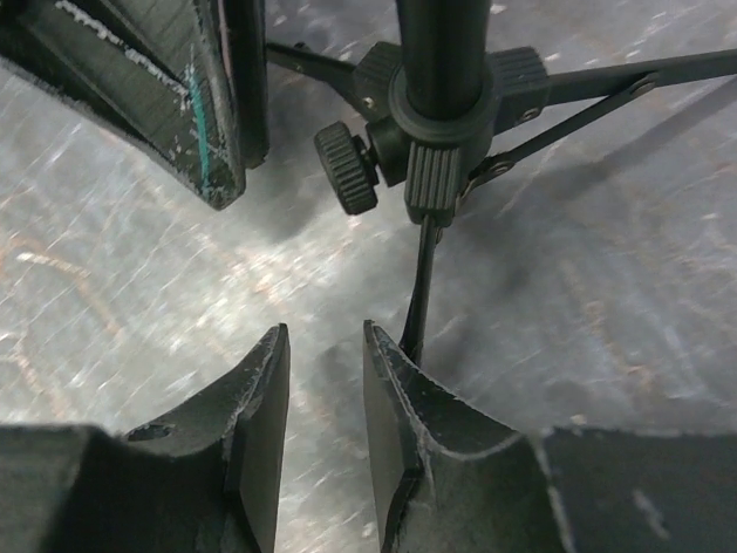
Can you estimate how far the surface at (47,81) is from the surface at (346,227) (cm)?
9.8
Can you estimate how far the surface at (652,387) is from the surface at (301,461) (cm)?
11.2
Can you estimate how far the surface at (135,254) is from the surface at (437,59) (cm)?
14.5
What's the depth to the surface at (437,59) (cm)?
8.8
Compute the depth of the surface at (346,227) in camera coordinates. (in cm)
17.8
In this image, which is closer: the surface at (301,461) or the surface at (47,81)?
surface at (47,81)
